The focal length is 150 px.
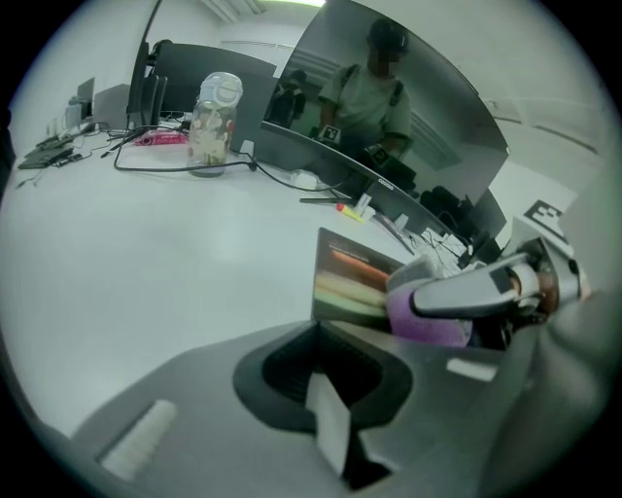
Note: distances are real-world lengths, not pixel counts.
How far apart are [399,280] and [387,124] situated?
1.021ft

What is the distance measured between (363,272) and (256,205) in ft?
0.622

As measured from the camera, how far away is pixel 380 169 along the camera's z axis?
29.6cm

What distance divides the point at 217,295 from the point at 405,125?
16.47 inches

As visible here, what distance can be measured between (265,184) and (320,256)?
216 mm

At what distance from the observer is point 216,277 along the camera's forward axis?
0.109m

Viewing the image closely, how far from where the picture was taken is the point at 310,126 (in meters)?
0.248

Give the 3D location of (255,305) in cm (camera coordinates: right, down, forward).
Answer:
(-4.7, 4.6, 10.8)

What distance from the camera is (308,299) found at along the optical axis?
0.436 feet

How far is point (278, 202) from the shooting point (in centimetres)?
25.1

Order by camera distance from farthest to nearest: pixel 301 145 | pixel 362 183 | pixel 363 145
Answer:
pixel 362 183 > pixel 301 145 > pixel 363 145

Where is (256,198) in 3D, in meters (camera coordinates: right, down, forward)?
(-0.099, -0.083, 0.231)

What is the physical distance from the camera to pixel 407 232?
50.6cm

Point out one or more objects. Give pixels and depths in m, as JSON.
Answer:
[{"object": "cloth", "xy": [422, 330], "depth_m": 0.090}]

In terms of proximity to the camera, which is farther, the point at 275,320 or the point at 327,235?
the point at 327,235

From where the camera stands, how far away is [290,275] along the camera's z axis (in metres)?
0.145

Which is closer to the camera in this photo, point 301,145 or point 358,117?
point 358,117

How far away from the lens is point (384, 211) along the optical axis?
464 millimetres
